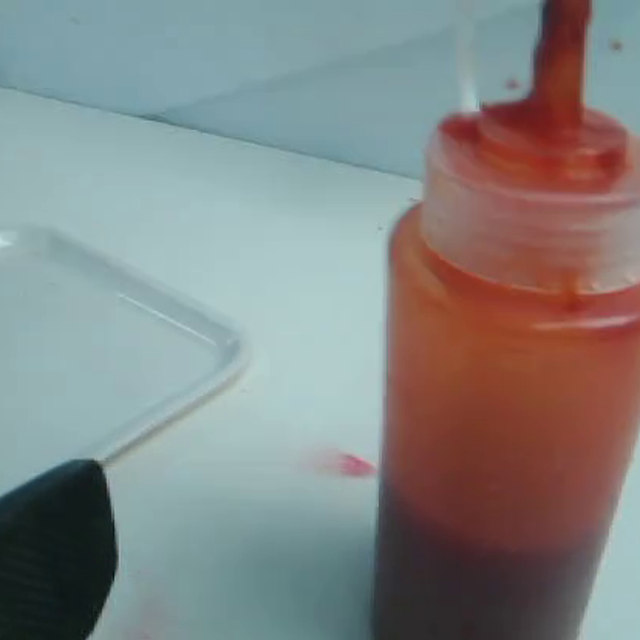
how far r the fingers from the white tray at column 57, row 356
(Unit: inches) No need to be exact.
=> 12 in in a straight line.
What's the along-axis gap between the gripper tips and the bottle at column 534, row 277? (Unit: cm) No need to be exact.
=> 5 cm along the approach axis.
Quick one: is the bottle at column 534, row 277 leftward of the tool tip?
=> No.
